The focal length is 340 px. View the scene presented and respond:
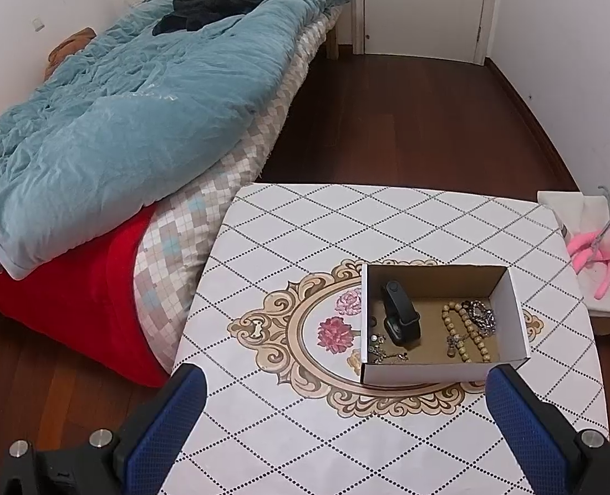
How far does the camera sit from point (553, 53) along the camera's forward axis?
3.365 ft

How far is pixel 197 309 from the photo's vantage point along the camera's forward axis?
433 millimetres

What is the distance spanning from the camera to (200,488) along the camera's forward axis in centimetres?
28.8

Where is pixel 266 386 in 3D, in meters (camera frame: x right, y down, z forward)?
(-0.046, 0.156, 0.360)

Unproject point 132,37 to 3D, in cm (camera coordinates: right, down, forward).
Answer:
(-91.6, -107.8, 134.2)

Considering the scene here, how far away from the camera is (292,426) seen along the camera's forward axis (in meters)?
0.328

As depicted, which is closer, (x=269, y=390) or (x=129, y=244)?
(x=269, y=390)

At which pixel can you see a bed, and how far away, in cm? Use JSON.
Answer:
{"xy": [118, 140], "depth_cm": 44.9}

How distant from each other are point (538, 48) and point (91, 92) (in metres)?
1.902

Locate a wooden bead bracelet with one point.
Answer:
(463, 333)

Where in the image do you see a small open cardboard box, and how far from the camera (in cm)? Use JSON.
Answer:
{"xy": [512, 300], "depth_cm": 32.3}

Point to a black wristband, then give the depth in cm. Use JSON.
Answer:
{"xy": [399, 314], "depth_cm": 34.7}

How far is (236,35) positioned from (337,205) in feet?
2.136

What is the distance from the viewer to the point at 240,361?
0.382 metres

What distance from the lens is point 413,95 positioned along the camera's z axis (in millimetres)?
1620

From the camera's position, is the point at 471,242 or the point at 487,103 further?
the point at 487,103

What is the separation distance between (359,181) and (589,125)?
3.029ft

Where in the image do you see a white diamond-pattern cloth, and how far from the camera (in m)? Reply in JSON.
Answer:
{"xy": [319, 472], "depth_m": 0.293}

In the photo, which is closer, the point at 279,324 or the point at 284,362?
the point at 284,362

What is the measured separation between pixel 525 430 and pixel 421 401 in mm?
294

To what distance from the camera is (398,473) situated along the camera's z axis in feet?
0.923

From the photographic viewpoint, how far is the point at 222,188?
0.577 meters
